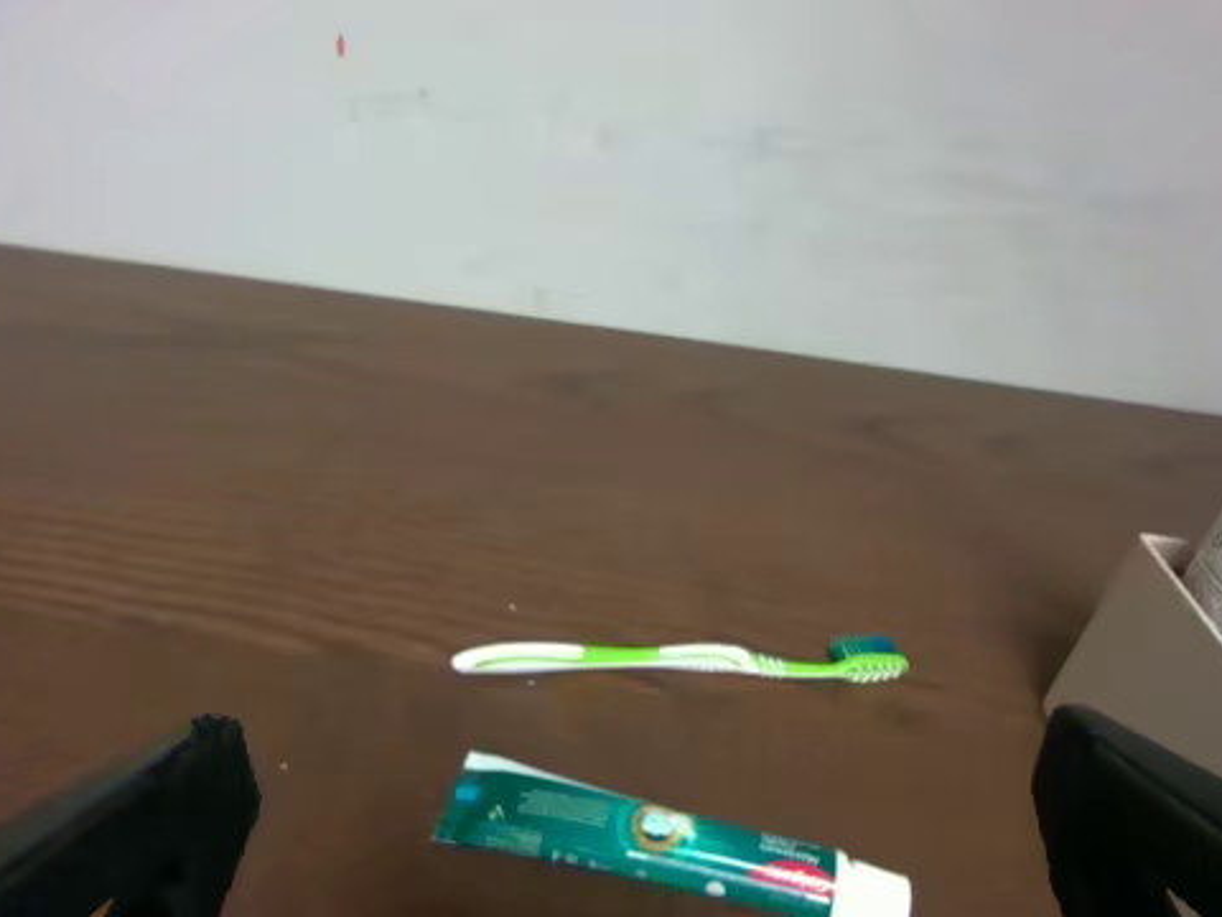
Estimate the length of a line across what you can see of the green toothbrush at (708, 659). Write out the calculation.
Actual span ≈ 18.8 cm
Edge pixels: (454, 659), (905, 659)
Span in the image = 905 - 454 = 451 px
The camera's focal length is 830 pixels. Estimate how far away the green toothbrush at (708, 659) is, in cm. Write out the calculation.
Depth = focal length × actual span / span in the image = 830 × 18.8 / 451 = 34.6 cm
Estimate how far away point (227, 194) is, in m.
0.57
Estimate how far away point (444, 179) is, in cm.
55.9
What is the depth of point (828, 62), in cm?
51.1
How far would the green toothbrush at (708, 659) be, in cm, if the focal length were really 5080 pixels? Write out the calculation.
Depth = focal length × actual span / span in the image = 5080 × 18.8 / 451 = 211.8 cm
